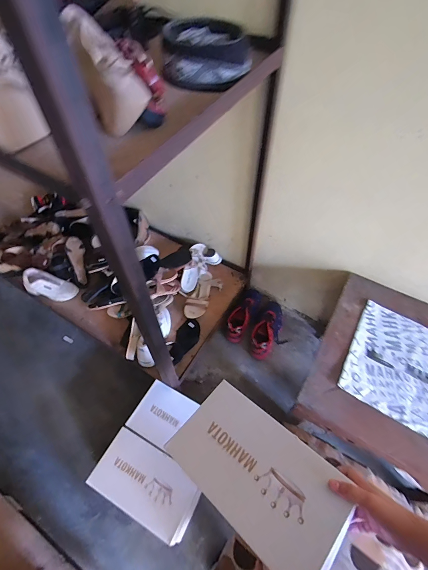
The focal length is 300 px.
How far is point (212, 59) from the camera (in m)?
0.536
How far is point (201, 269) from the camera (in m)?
1.257
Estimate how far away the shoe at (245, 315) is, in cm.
129.2
